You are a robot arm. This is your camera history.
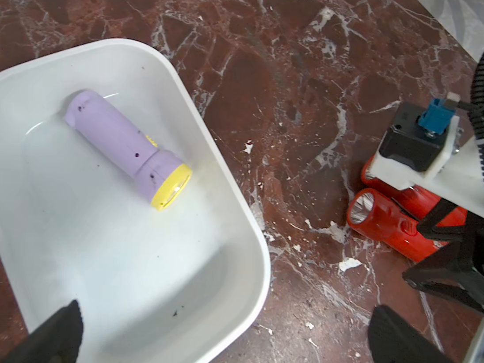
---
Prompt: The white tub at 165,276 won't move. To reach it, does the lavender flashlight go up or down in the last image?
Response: down

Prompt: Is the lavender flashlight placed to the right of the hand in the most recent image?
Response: nope

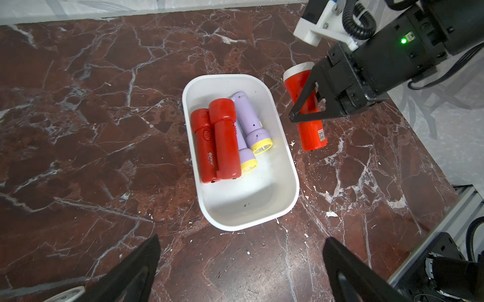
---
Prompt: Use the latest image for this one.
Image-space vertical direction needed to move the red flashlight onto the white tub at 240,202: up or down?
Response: down

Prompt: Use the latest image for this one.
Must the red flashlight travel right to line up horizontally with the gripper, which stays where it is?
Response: yep

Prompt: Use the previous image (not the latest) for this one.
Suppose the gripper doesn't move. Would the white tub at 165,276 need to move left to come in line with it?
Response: nope

